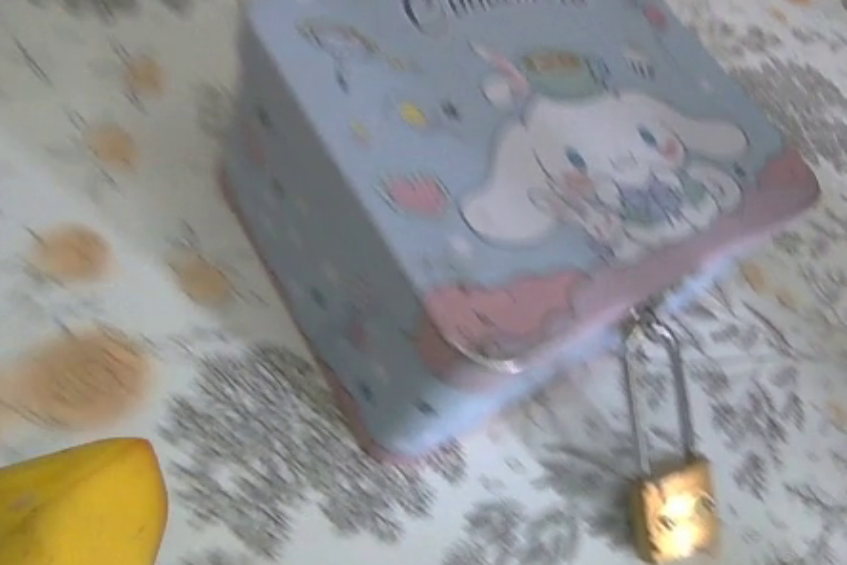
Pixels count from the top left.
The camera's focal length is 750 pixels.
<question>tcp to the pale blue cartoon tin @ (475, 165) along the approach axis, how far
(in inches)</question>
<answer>4.6 in</answer>
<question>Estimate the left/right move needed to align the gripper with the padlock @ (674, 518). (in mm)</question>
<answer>right 46 mm</answer>
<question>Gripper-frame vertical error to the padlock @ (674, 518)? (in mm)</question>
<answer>down 119 mm</answer>
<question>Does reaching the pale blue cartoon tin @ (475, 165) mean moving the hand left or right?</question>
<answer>left</answer>
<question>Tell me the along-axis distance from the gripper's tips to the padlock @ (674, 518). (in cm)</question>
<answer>9.4 cm</answer>
